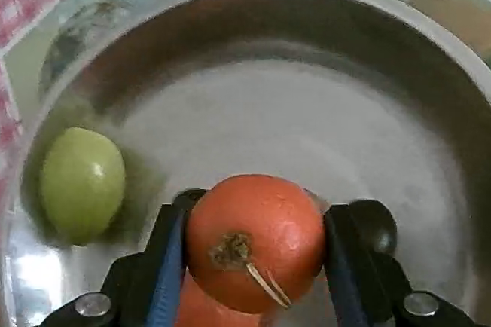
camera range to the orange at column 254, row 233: 4 inches
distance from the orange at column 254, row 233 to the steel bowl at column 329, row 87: 4 inches
